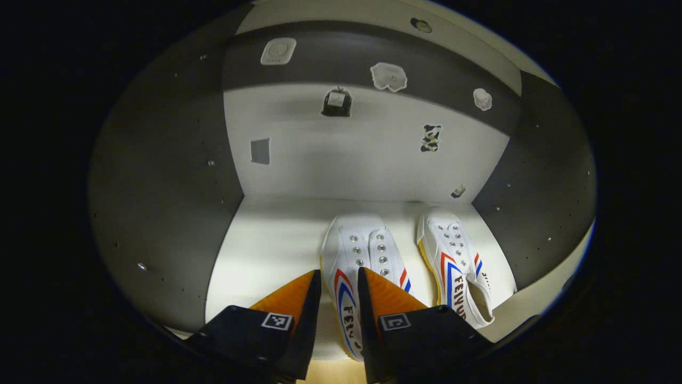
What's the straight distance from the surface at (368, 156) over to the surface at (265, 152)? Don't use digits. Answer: Fifteen centimetres
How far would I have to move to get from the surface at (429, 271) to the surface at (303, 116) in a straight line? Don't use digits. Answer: Twenty-nine centimetres
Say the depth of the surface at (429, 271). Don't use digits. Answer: Nineteen centimetres
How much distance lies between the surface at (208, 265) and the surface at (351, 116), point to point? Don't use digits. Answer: Twenty-eight centimetres
